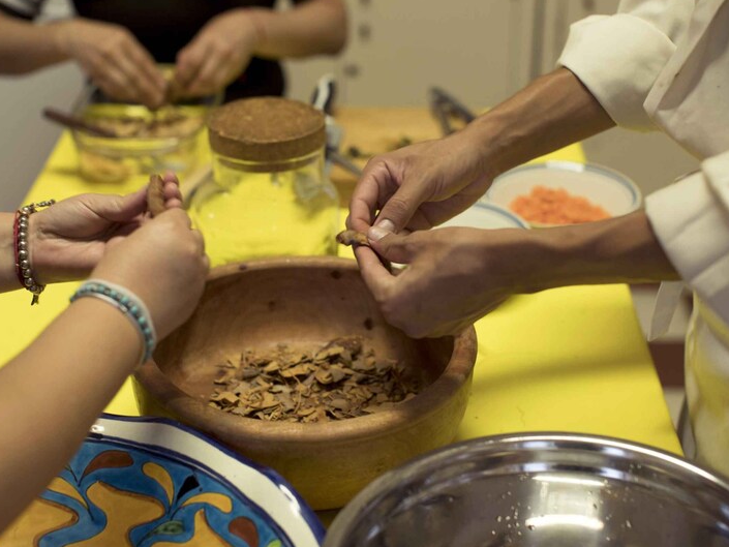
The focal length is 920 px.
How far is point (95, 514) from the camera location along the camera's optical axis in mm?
807

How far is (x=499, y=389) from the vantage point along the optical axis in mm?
1067

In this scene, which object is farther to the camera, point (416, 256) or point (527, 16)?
point (527, 16)

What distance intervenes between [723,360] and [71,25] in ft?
4.75

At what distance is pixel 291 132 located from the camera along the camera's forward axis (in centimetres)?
118

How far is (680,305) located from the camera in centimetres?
294

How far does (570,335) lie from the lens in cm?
118

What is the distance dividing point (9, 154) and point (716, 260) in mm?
2552

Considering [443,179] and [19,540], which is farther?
[443,179]

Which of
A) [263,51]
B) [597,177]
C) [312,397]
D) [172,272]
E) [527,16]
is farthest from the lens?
[527,16]

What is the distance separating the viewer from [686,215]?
0.77 m

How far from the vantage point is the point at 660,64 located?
1.08m

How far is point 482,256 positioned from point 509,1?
7.40ft

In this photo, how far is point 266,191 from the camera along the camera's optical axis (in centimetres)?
130

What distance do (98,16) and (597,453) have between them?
161 centimetres

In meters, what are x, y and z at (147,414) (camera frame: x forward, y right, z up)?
(0.87, -0.21, -0.13)

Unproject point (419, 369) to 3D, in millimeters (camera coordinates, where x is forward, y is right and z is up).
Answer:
(1037, 62, -109)

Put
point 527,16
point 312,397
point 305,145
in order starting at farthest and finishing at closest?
point 527,16 > point 305,145 > point 312,397

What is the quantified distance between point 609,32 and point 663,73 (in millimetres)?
173

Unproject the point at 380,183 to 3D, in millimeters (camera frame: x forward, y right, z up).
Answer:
(1054, 18, 103)

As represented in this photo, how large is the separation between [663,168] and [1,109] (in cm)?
211

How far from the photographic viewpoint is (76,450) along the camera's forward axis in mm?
693
